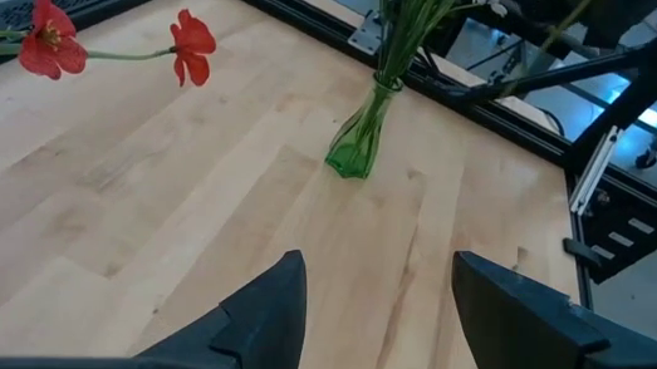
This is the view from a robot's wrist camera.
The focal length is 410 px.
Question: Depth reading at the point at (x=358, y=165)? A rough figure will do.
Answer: 497 millimetres.

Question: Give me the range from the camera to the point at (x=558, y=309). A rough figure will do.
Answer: 69 millimetres.

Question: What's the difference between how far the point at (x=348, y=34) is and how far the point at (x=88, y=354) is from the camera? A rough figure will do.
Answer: 442 millimetres.

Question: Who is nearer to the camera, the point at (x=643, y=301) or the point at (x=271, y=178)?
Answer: The point at (x=271, y=178).

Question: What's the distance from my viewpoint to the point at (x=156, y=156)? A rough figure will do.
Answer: 438 millimetres.

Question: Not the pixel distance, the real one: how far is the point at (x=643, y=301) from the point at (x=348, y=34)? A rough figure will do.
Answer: 2165 millimetres.

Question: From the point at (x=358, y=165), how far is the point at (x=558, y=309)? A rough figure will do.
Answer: 430 millimetres.

